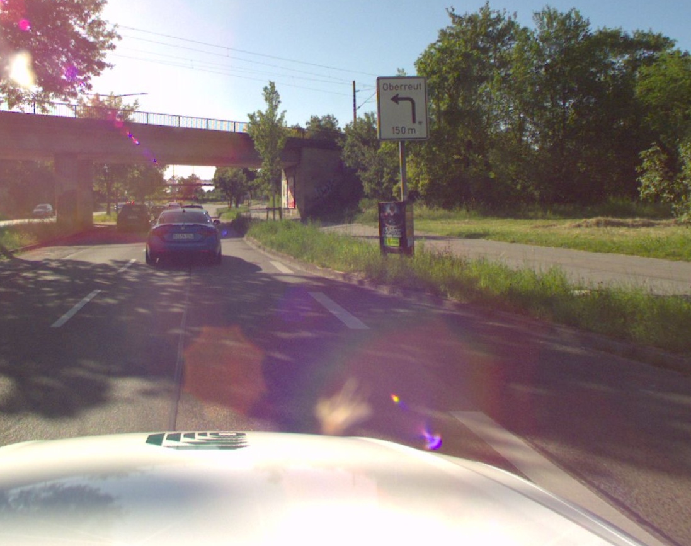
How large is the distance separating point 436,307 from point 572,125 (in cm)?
3541

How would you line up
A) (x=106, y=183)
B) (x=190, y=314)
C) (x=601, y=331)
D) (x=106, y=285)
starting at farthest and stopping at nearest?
(x=106, y=183)
(x=106, y=285)
(x=190, y=314)
(x=601, y=331)

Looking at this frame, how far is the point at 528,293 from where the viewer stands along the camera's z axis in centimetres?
897

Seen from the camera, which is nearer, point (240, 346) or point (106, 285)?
point (240, 346)

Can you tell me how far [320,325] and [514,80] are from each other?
3777 cm

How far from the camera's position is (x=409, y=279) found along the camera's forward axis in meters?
11.0

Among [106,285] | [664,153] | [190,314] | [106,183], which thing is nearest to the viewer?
[190,314]

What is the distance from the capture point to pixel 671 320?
7.40 m

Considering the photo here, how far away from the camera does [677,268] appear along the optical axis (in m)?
12.9

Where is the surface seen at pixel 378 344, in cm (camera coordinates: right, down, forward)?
(28, 76, 710)

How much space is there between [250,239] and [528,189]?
19805 mm

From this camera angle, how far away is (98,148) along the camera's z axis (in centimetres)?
3295

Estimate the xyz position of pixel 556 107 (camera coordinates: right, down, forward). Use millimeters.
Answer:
(11845, -9757, 39415)

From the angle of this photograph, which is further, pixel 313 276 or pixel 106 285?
pixel 313 276

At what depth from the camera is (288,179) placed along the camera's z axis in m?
55.3

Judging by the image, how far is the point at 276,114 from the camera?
87.8 feet

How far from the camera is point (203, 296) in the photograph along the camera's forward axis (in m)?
9.91

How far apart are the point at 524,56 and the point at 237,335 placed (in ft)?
124

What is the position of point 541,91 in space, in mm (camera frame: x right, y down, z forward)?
(10974, -10701, 39090)

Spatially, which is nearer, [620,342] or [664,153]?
[620,342]

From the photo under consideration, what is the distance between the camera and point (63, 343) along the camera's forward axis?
6.13 meters

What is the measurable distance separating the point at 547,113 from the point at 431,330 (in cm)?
3378

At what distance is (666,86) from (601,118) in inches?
278
